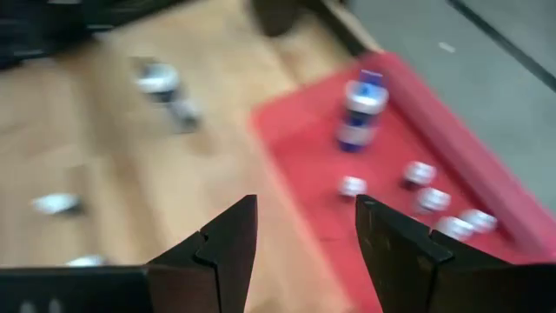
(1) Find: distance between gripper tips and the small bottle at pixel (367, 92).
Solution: roughly 0.178 m
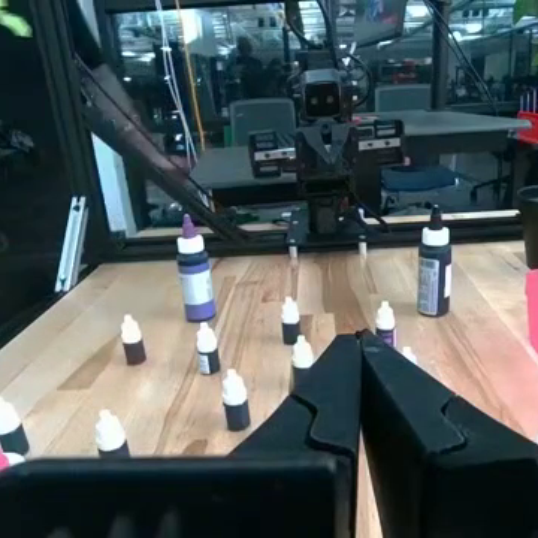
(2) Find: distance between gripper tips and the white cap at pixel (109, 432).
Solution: roughly 0.277 m
